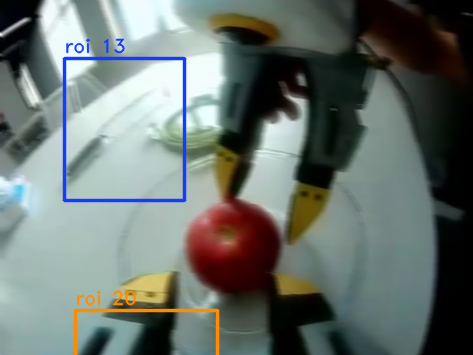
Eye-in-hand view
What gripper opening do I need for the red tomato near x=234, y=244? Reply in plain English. It measures about 2.6 in.
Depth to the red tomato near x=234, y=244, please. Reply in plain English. The camera is 4.8 in from the red tomato near x=234, y=244.
